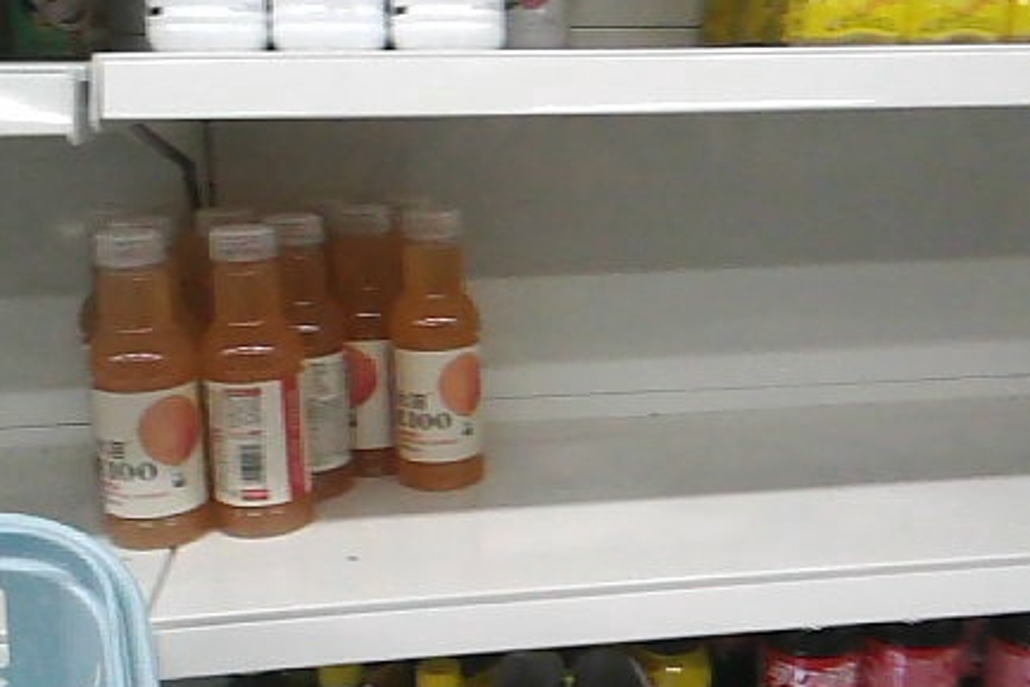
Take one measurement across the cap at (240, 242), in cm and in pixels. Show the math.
True size ≈ 3.8 cm
Endpoints: (210, 242), (274, 242)
Apparent size = 274 - 210 = 64 px
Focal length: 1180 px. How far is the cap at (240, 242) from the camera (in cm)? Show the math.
Depth = focal length × true size / apparent size = 1180 × 3.8 / 64 = 70.1 cm
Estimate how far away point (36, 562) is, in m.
0.40
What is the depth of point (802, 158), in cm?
97.3
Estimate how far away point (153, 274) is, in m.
0.71
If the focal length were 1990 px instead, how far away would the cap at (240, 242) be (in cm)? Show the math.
Depth = focal length × true size / apparent size = 1990 × 3.8 / 64 = 118.2 cm
